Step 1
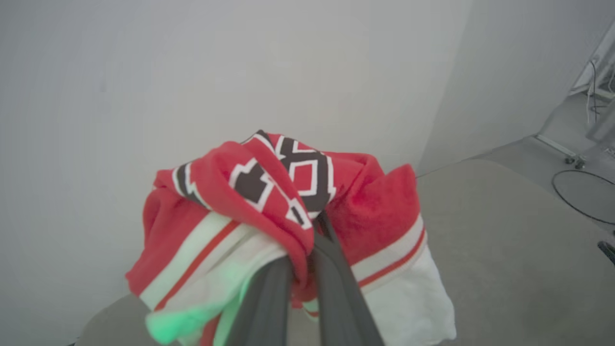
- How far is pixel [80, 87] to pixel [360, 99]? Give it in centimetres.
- 51.0 centimeters.
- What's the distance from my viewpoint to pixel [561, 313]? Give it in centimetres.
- 36.3 centimeters.
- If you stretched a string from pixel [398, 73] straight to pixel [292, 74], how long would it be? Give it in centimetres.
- 27.2 centimeters.
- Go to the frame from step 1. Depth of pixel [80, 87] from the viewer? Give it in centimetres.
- 32.6 centimeters.
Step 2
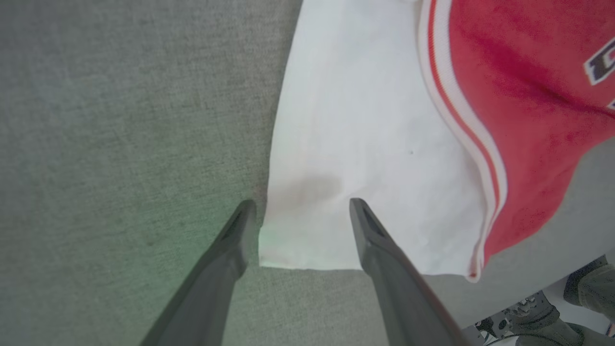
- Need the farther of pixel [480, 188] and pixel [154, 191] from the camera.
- Pixel [480, 188].
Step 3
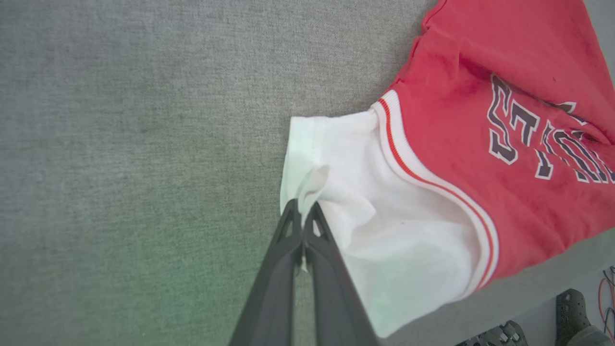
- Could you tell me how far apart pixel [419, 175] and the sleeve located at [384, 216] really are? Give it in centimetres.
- 3.2 centimeters.
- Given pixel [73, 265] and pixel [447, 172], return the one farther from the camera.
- Pixel [447, 172].
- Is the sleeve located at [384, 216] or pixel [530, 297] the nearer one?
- The sleeve located at [384, 216].
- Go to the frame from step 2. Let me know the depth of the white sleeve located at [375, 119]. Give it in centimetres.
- 11.8 centimeters.
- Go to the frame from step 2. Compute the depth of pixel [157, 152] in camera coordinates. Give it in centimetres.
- 10.0 centimeters.
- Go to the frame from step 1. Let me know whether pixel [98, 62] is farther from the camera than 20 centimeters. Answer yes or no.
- Yes.
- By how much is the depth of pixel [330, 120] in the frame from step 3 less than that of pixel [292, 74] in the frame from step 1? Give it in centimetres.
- 32.4 centimeters.
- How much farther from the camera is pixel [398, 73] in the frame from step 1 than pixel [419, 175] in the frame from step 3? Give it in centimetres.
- 42.1 centimeters.
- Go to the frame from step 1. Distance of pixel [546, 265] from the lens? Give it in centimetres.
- 42.1 centimeters.
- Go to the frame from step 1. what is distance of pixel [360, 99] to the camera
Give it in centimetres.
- 55.3 centimeters.
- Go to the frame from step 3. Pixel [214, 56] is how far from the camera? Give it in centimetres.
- 11.2 centimeters.
